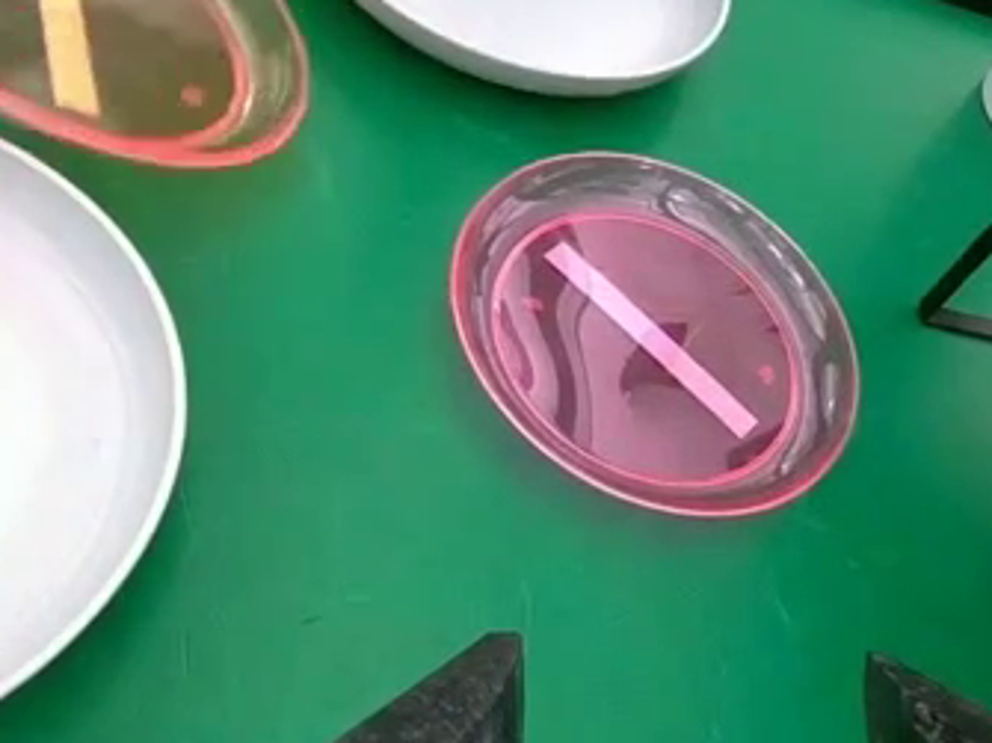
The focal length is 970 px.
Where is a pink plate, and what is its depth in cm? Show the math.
Pixel: (647, 309)
Opposite edges: (503, 184), (806, 488)
Size in pixels = √((806 − 503)² + (488 − 184)²) = 429 px
Actual size ≈ 15.3 cm
Distance = focal length × actual size ÷ size in pixels = 970 × 15.3 ÷ 429 = 34.6 cm
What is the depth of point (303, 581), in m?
0.266
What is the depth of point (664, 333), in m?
0.351
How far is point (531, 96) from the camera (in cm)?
38.6
